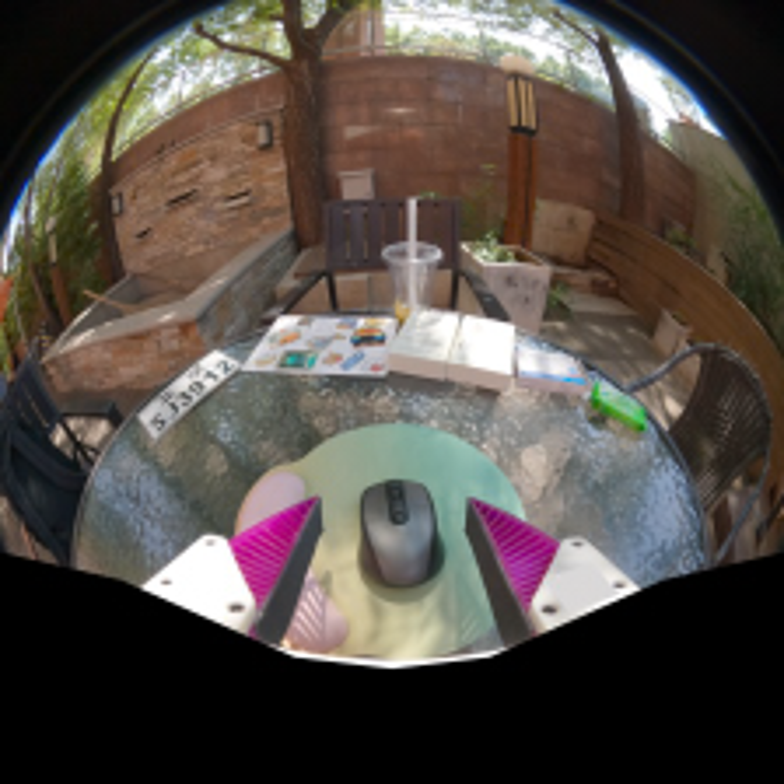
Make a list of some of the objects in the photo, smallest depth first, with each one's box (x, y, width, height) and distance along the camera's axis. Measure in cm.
1. green mouse pad: [273, 424, 252, 234]; 17.3 cm
2. gray computer mouse: [360, 480, 78, 108]; 20.1 cm
3. green plastic object: [592, 382, 56, 48]; 30.9 cm
4. white book: [514, 346, 74, 50]; 35.2 cm
5. white book: [448, 315, 66, 77]; 37.1 cm
6. white book: [388, 308, 70, 74]; 37.6 cm
7. white license plate: [140, 350, 102, 91]; 38.4 cm
8. clear plastic cup: [382, 242, 59, 80]; 41.6 cm
9. sticker sheet: [242, 315, 157, 63]; 43.7 cm
10. brown slatted chair: [262, 200, 246, 122]; 99.3 cm
11. white square planter: [462, 245, 91, 87]; 149.4 cm

